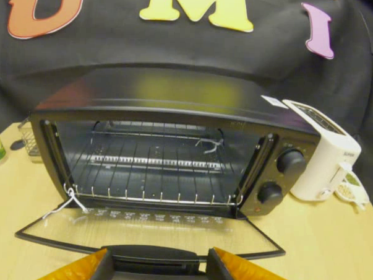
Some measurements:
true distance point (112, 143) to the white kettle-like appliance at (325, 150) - 382 mm
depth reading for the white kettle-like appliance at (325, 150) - 283 mm
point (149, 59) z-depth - 527 mm
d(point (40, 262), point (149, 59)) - 581 mm
